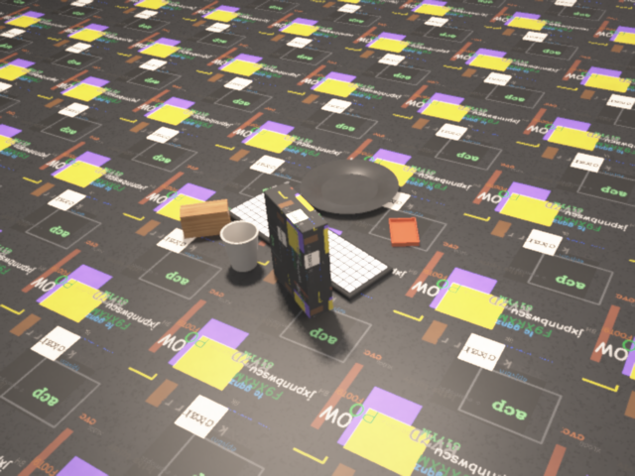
[request] Could you check if the cup located at (243,251) is closer to the camera than 3 feet?
[reply] No
[request] Which is closer to the camera if you compare the box located at (300,249) and the tray located at (403,232)?
[reply] The box
[request] How far away from the viewer does the plate located at (349,185) sit? I need it in feet. Roughly is fine. Spell it out.
[reply] Six feet
[request] Estimate depth: the spot at pixel (318,307). I need it in feet. Roughly is fine. Spell it out.
[reply] Five feet
[request] Is the spot at pixel (119,283) less than 10 feet away from where the picture was taken?
[reply] Yes
[request] Camera-to-spot at pixel (324,172) range? I need it in feet. Roughly is fine. Spell it out.
[reply] Six feet
[request] Distance of the spot at pixel (298,209) from camera < 2 feet?
[reply] No
